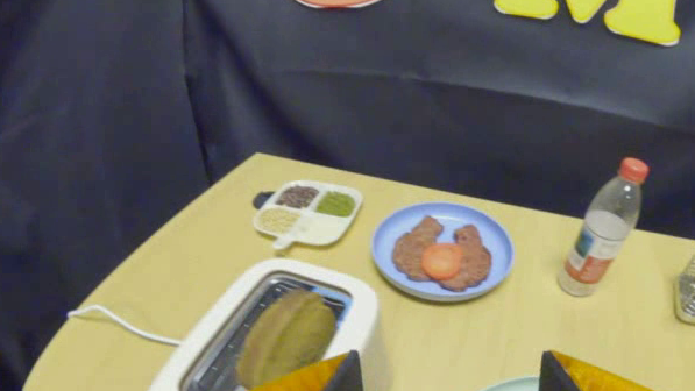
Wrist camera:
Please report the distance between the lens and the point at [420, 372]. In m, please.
0.377
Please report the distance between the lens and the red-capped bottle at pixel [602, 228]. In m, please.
0.368
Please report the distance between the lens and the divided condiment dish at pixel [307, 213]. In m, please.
0.614
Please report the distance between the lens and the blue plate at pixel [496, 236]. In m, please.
0.535
